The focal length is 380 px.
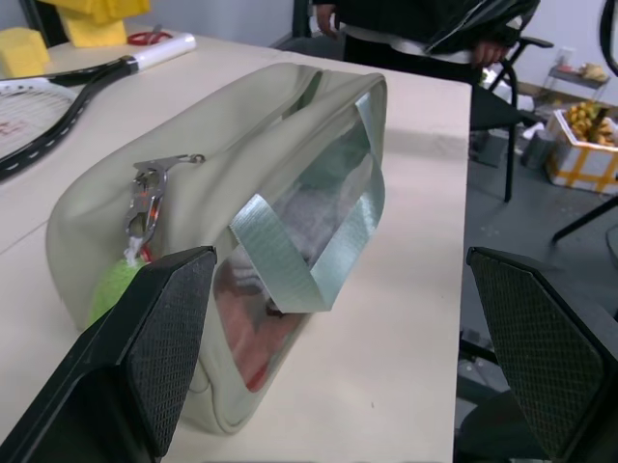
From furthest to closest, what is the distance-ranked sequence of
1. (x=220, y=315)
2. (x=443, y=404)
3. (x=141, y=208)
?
(x=443, y=404), (x=220, y=315), (x=141, y=208)

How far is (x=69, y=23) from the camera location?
68.2 centimetres

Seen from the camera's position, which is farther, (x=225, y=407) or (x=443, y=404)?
(x=443, y=404)

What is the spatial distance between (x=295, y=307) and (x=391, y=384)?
10.5cm

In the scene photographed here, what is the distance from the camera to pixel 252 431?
22.9 centimetres

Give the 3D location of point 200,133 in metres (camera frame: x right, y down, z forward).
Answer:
(-0.058, -0.054, 0.203)

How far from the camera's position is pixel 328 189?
0.883 ft

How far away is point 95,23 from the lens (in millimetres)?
694

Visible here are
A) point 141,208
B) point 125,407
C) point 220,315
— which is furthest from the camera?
point 220,315

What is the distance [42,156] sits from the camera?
420 mm

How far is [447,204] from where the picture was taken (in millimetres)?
427

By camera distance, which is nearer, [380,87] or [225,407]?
[225,407]

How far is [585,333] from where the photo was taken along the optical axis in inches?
2.47

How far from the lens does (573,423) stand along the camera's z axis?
6.3 cm

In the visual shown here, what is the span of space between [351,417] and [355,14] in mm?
917

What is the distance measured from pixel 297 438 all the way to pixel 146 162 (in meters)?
0.179

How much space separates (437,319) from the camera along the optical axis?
11.97 inches

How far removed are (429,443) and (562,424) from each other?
196 mm

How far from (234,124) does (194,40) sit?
2.141ft

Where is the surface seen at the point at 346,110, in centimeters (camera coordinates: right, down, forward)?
(2.3, -7.8, 24.0)

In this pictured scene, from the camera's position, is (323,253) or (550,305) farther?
(323,253)

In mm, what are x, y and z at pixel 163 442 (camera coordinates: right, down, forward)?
(-26, 37, 68)

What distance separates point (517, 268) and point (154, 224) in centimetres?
12.6
